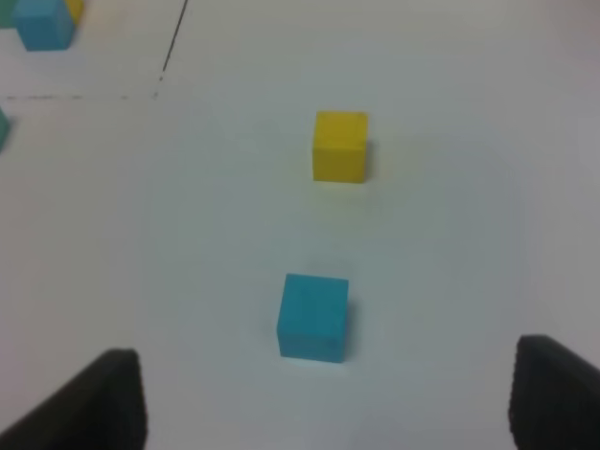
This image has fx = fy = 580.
Q: Tell me how far into the scene the blue cube at x=313, y=318 sits, measured from the camera.
[a] 34 cm
[b] 64 cm
A: [a]
Q: What's the camera depth reading for the yellow cube at x=340, y=147?
[a] 43 cm
[b] 18 cm
[c] 66 cm
[d] 28 cm
A: [a]
Q: How far back from the lens is the point at x=31, y=267?
[a] 41 cm
[b] 27 cm
A: [a]
Q: Range to the point at x=472, y=410?
[a] 16 cm
[b] 74 cm
[c] 34 cm
[d] 160 cm
A: [c]
Q: camera to the point at x=215, y=85 distance pls
[a] 27 cm
[b] 53 cm
A: [b]
Q: How far away from the viewer does the point at x=422, y=275 sit?
[a] 40 cm
[b] 28 cm
A: [a]
Q: What is the depth value of the point at x=143, y=131?
[a] 50 cm
[b] 24 cm
[c] 12 cm
[d] 6 cm
A: [a]
